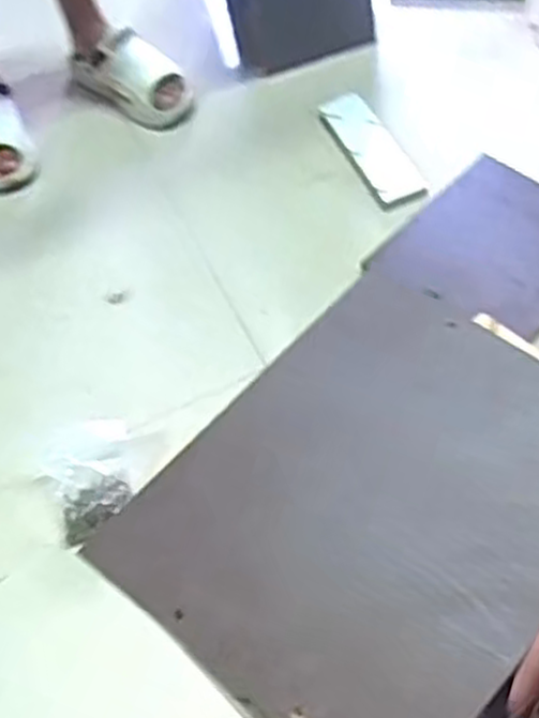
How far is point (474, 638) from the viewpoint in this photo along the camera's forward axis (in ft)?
1.489

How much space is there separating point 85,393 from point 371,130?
2.082ft

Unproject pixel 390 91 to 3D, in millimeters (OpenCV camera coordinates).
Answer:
(250, -517, 1750)

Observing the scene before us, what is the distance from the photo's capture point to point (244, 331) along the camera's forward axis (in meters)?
1.279

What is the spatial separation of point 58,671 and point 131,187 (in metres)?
0.773

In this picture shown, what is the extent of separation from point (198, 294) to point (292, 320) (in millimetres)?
148

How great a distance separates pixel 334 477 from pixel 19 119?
3.950 feet

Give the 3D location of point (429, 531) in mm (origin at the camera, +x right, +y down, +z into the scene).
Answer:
(100, 108, 506)

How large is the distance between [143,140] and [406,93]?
1.840ft

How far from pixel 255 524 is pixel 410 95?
140.1 centimetres

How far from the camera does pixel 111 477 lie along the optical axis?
1.132 meters

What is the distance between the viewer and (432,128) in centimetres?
176.2

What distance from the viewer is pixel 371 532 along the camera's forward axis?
1.688 ft

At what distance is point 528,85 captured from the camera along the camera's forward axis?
158.8 cm

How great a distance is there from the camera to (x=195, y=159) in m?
1.482

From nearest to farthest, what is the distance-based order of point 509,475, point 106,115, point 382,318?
1. point 509,475
2. point 382,318
3. point 106,115

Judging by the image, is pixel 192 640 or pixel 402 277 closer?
pixel 192 640

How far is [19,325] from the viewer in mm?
1338

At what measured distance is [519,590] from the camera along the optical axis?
0.464m

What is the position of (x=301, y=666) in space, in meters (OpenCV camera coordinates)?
(0.018, 0.181, 0.469)

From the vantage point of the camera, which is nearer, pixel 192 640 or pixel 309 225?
pixel 192 640

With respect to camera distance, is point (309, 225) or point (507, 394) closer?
point (507, 394)

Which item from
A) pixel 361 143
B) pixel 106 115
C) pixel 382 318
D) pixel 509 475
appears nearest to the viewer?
pixel 509 475
